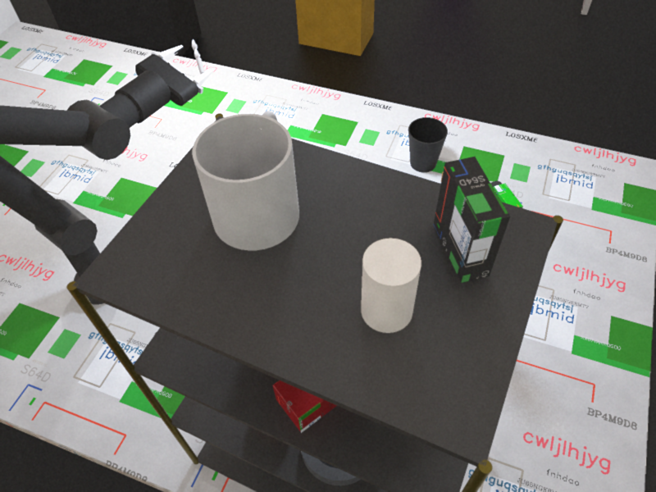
Prompt: So how far is the cylinder at (x=389, y=284) from the box at (x=470, y=219), in inches? Reply in plain English.
Response: Roughly 4 inches in a straight line.

Prompt: I want to know how far the cup at (x=425, y=152) is from the camera. Give it in inches. Reply in plain English.
Response: 51 inches.

Prompt: Estimate depth: the cylinder at (x=389, y=284). Give it in inches. Reply in plain English.
Response: I'd say 17 inches.

Prompt: How far is the mug at (x=253, y=200) from me, looking through this camera, in inches? Reply in plain English.
Response: 19 inches, roughly.

Prompt: camera to pixel (x=26, y=471) distance pls
Give it in inches. Reply in plain English.
Response: Somewhere near 70 inches.

Prompt: Which one is more distant from the lens: pixel (x=120, y=302) or pixel (x=412, y=152)? Reply in plain English.
Response: Pixel (x=412, y=152) is farther.

Prompt: Relative to the camera, is pixel (x=193, y=243) farther off than the box at (x=470, y=219)? True or false?
Response: true

Prompt: how about pixel (x=357, y=489), is it farther than 60 inches from the camera
True or false?
Response: false

